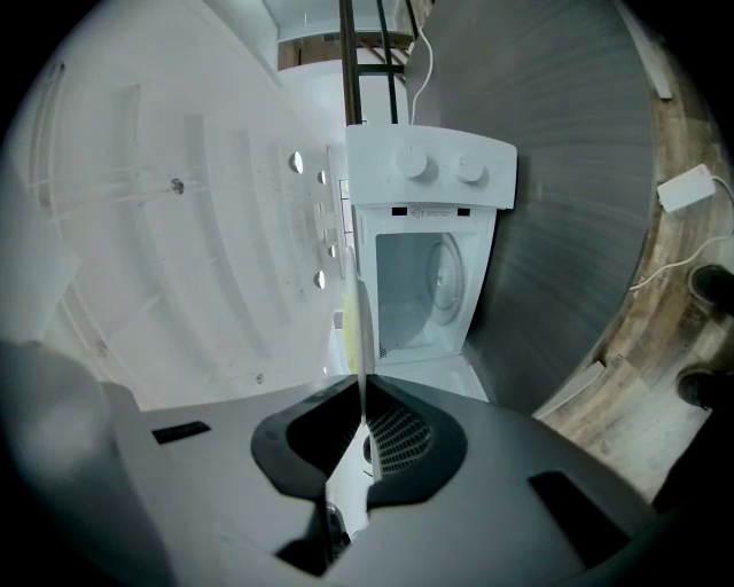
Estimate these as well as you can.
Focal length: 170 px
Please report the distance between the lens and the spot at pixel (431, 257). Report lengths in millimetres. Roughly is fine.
461 mm

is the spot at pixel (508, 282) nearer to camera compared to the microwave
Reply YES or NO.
YES

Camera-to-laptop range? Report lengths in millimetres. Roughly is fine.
Not visible

